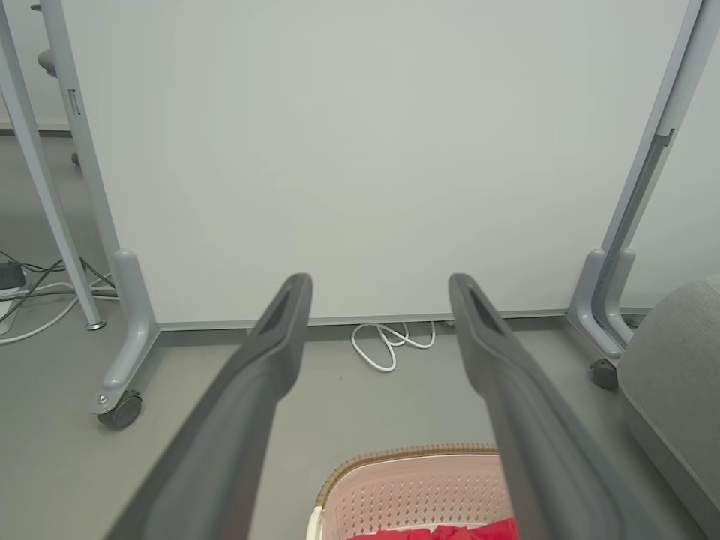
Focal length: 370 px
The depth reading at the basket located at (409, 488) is 18.6 inches.
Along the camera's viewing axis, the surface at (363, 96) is 22.7 inches out.
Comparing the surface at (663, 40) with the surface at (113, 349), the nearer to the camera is the surface at (663, 40).
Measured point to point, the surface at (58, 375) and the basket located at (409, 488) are 28.1 inches apart.
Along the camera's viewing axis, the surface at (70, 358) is 31.2 inches out.
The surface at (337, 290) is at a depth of 30.1 inches.
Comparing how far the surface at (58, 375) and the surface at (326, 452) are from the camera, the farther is the surface at (58, 375).
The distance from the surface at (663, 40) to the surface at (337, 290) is 29.2 inches.
